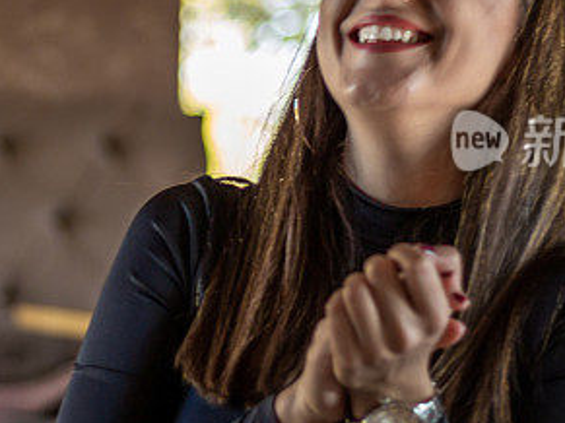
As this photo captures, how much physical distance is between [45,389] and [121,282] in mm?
3287

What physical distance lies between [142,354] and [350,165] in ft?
0.90

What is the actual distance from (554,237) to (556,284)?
0.28 ft

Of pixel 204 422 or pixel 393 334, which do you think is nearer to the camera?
pixel 393 334

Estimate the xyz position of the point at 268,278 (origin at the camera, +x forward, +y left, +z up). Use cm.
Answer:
(160, 1, -6)

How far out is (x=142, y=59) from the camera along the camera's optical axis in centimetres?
550

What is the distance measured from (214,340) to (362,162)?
8.9 inches

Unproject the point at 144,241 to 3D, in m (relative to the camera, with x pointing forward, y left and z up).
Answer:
(1.63, 0.13, -0.03)

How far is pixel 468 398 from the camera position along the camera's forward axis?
1.54 m

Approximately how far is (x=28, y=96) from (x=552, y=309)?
391cm

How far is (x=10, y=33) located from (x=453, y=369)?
12.9ft

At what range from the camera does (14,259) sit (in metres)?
5.20

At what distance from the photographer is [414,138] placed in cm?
162

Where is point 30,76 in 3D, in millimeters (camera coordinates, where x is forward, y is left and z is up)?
(5325, 766, 410)

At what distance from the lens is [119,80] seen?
17.9 feet

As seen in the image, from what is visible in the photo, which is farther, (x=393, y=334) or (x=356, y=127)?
(x=356, y=127)

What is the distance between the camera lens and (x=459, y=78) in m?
1.59

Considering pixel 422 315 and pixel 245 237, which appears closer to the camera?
pixel 422 315

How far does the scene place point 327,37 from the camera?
160 cm

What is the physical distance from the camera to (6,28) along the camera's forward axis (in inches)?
209

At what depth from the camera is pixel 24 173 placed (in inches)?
205
